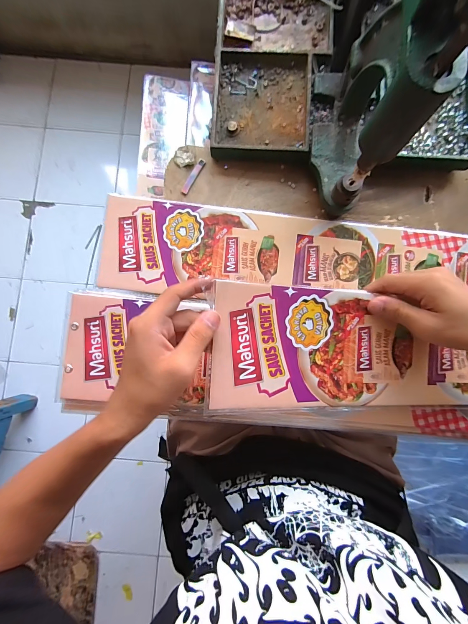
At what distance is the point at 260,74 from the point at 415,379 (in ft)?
1.507

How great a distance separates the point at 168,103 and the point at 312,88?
27.27 inches

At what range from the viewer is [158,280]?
37.8cm

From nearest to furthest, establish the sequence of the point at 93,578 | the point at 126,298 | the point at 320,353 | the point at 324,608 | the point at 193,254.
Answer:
the point at 324,608, the point at 320,353, the point at 126,298, the point at 193,254, the point at 93,578

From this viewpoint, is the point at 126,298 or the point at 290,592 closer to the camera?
the point at 290,592

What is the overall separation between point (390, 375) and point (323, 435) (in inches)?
6.22

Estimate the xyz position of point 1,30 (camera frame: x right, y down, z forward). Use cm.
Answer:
(-98.1, -118.9, 118.1)

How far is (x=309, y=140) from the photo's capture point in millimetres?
372

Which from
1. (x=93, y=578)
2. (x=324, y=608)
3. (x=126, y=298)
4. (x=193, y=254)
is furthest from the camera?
(x=93, y=578)

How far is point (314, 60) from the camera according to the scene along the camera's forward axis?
0.389 metres

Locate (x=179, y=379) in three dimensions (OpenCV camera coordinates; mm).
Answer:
(-46, 56, 234)

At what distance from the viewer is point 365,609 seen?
229 mm

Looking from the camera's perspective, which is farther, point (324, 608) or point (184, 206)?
point (184, 206)

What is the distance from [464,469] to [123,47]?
2137 millimetres

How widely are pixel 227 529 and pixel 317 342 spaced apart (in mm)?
267

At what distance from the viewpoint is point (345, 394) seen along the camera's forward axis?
309 millimetres

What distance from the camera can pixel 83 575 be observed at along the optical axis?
1.006 m

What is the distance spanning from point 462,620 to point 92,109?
1.679 meters

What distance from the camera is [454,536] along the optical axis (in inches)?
37.80

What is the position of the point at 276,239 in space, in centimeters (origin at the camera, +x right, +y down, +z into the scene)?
(5.9, -10.0, 38.5)

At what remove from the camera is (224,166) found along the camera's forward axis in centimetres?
39.4

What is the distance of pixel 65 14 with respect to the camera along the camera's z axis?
113.5 centimetres

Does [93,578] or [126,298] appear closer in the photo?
[126,298]
